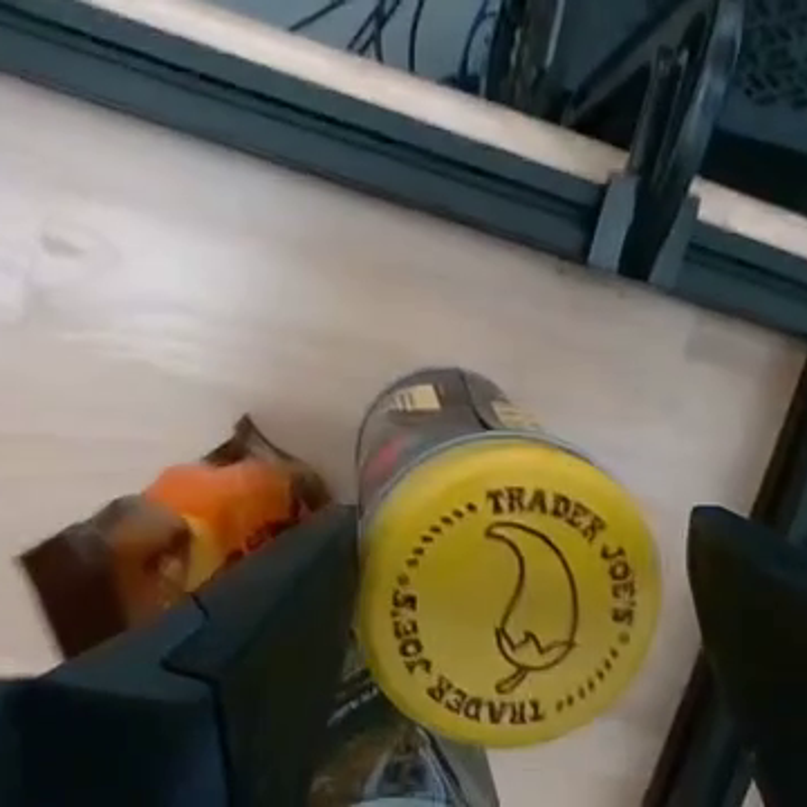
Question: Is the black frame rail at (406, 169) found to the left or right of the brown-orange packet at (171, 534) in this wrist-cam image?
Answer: Right.

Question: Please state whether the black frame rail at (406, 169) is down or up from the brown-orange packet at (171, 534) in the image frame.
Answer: Up.

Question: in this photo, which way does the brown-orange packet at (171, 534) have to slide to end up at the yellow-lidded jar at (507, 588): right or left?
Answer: Right.

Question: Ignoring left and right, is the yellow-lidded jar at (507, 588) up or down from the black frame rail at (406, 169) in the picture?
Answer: Down.

